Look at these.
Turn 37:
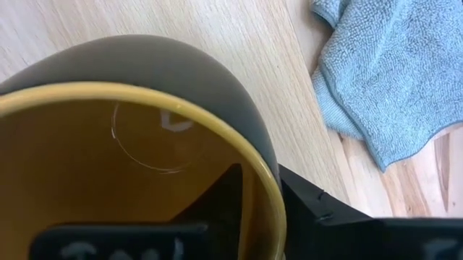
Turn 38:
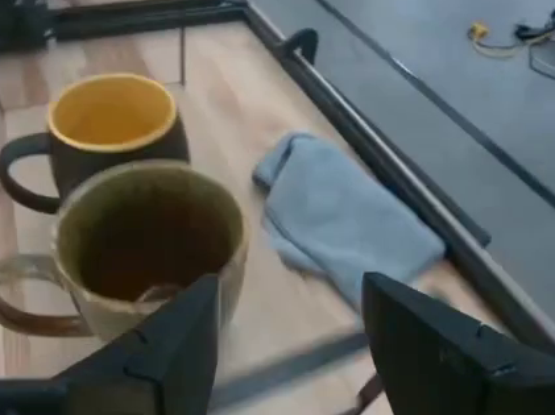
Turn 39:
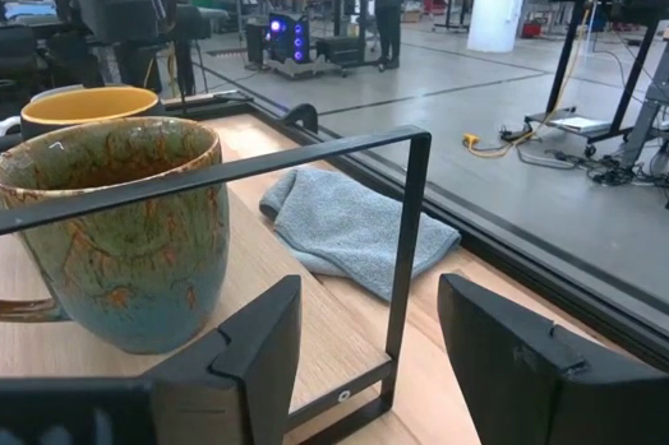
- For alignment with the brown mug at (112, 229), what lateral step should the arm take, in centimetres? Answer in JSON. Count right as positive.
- {"right_cm": -10.1}
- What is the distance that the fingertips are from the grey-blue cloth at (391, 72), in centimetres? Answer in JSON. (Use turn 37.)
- {"value_cm": 19.3}
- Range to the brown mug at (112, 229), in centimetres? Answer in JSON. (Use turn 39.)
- {"value_cm": 17.1}
